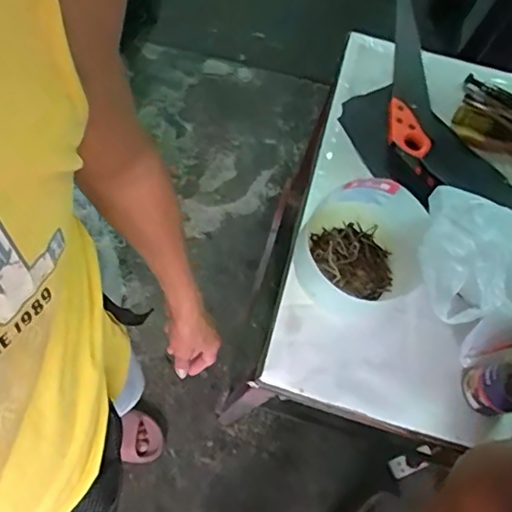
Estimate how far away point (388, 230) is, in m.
0.68
